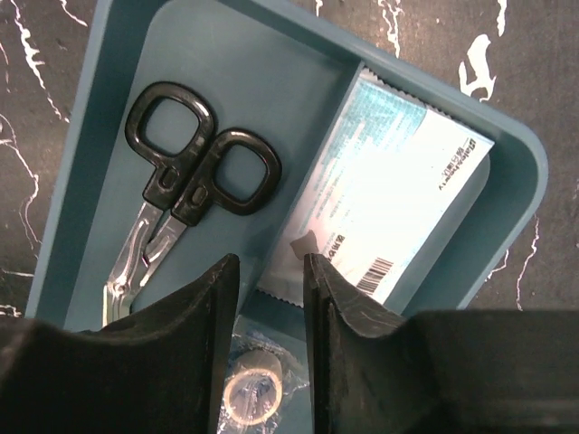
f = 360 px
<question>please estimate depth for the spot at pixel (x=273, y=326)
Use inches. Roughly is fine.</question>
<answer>The depth is 7 in.</answer>
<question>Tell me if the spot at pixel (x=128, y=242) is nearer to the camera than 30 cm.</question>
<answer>Yes.</answer>
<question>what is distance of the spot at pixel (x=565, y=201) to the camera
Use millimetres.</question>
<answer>Maybe 153 mm.</answer>
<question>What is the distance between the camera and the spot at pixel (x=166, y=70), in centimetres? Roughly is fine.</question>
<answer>Depth: 13 cm.</answer>
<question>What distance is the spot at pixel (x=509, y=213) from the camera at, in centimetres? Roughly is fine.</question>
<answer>Looks like 13 cm.</answer>
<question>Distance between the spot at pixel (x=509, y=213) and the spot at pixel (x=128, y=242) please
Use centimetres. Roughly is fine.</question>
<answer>Straight line: 15 cm.</answer>
